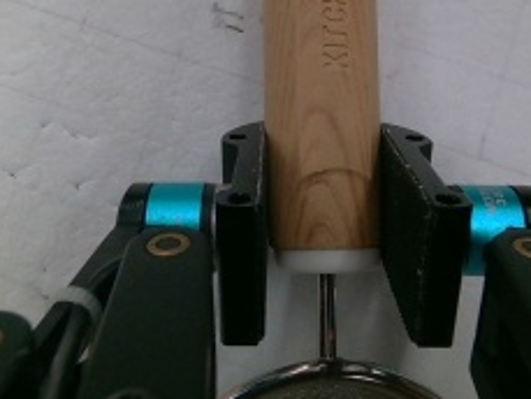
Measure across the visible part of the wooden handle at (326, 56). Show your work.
Actual size ~ 1.9 cm
Edge pixels: (265, 56), (376, 56)
Size in the image = 376 - 265 = 111 px
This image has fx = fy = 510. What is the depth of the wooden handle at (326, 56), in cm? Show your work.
Depth = focal length * actual size / size in the image = 510 * 1.9 / 111 = 8.7 cm
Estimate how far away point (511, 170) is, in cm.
11.1
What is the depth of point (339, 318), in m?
0.107
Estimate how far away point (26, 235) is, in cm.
10.9
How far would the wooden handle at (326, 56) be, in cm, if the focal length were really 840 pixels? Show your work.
Depth = focal length * actual size / size in the image = 840 * 1.9 / 111 = 14.4 cm
